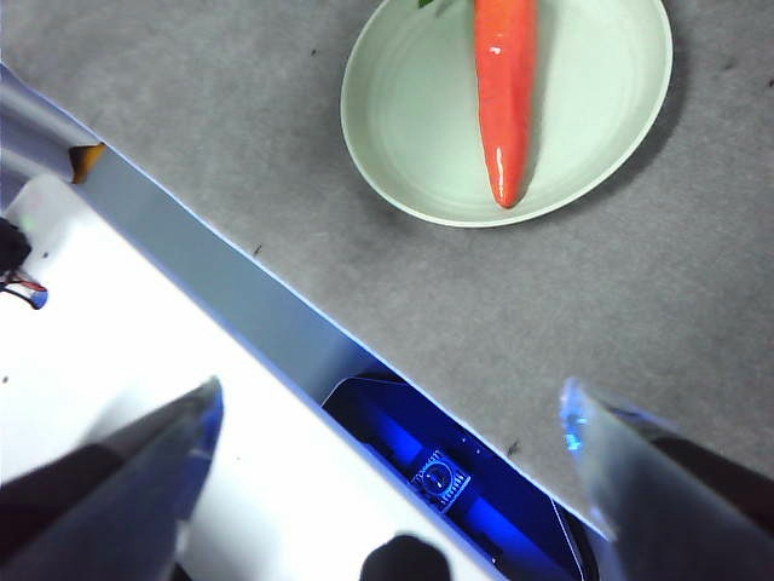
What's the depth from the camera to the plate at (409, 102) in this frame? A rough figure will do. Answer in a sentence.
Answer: In camera coordinates, the plate has a depth of 375 mm.
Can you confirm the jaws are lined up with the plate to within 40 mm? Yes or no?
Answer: No.
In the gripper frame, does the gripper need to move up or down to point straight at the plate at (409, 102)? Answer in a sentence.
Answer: To aim directly at the plate at (409, 102), the end effector must shift, in its own frame, up.
